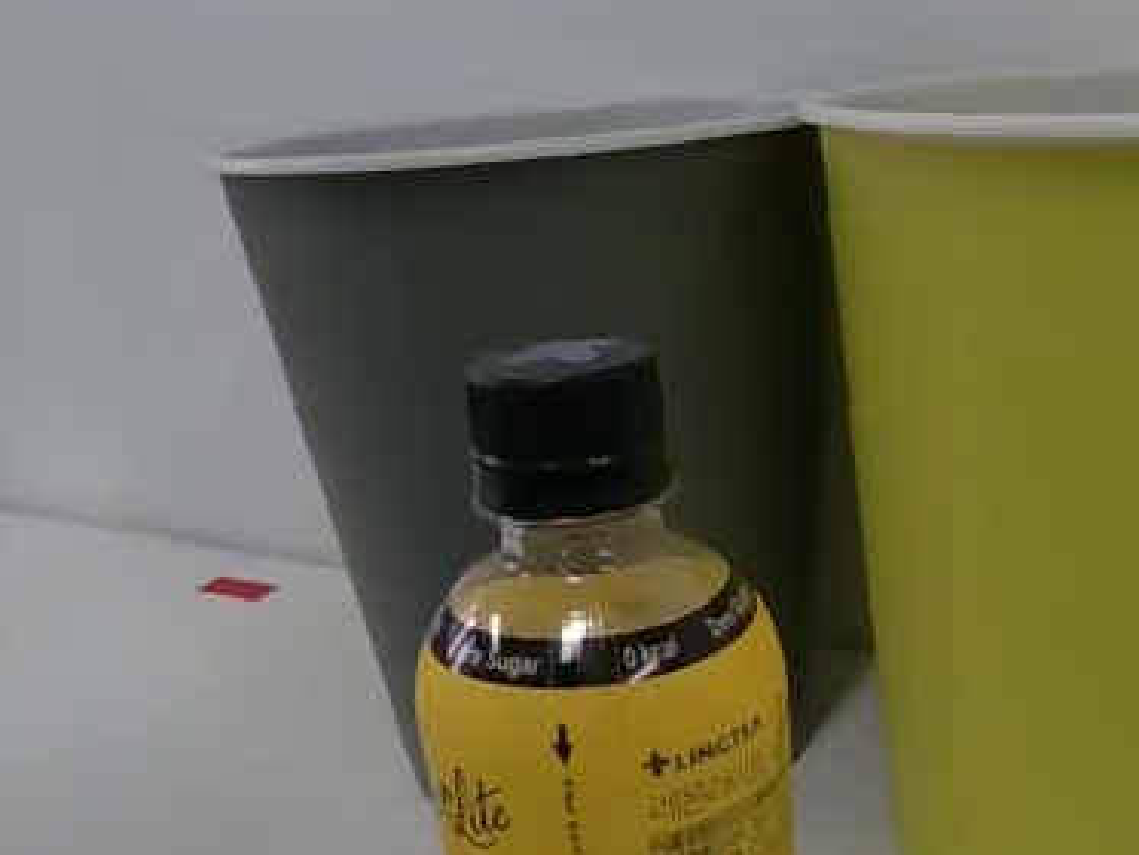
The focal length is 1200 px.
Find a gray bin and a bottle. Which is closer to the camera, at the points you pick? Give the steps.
Gray bin: pixel (374, 285), depth: about 31.9 cm
Bottle: pixel (609, 746), depth: about 17.7 cm
Compare the depths: 17.7 < 31.9
Closer to the camera: bottle
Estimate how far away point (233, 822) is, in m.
0.440
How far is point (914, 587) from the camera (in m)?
0.308
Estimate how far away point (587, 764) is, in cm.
17.8
